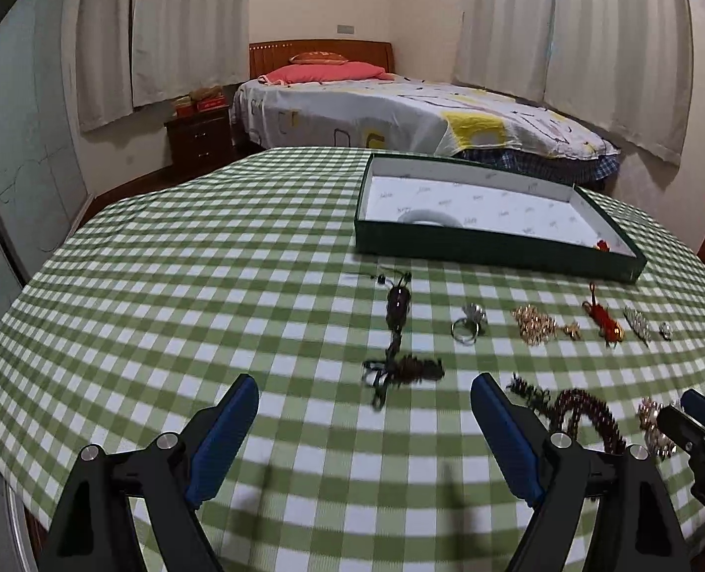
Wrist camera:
I'd like the distance from the camera to the bed at <415, 111>. No need to be exact.
It's roughly 0.62 meters from the lens.
What distance is there between the dark green tray at <494, 251> and the bed at <415, 111>? No need to be exact.
roughly 0.52 meters
Compared with the dark green tray at <494, 251>, is the spot at pixel <450, 195> farther from the camera?
Yes
Could you check which is nearer to the camera, the spot at pixel <239, 480> or the spot at pixel <173, 132>?
The spot at pixel <239, 480> is the nearer one.
how far away is the spot at pixel <173, 132> from the spot at pixel <239, 480>
No need to be exact.
Estimated: 2.18 meters.
Is the spot at pixel <249, 83> farther from the camera than the spot at pixel <441, 412>, or is it the other way around?
Probably the spot at pixel <249, 83>.
